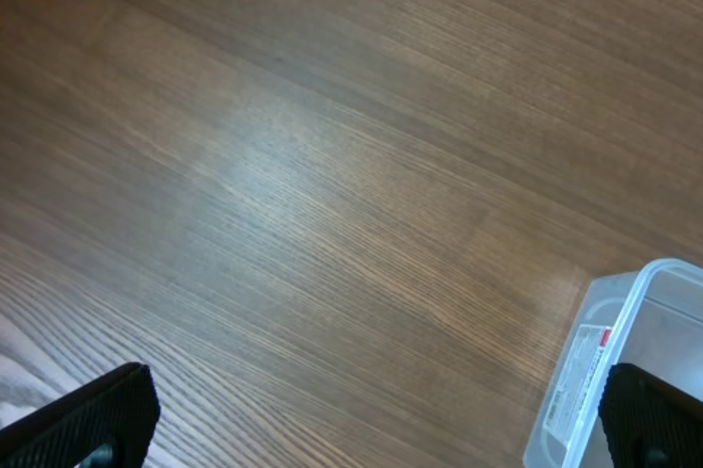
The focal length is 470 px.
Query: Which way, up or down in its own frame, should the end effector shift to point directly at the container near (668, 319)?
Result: For pointing at the container near (668, 319), the required vertical shift in the end effector's frame is down.
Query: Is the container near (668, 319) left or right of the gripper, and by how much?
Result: 23.0 centimeters to the right to line up with the container near (668, 319).
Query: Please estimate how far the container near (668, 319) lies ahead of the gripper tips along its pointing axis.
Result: Roughly 23.4 centimeters ahead of the tips.
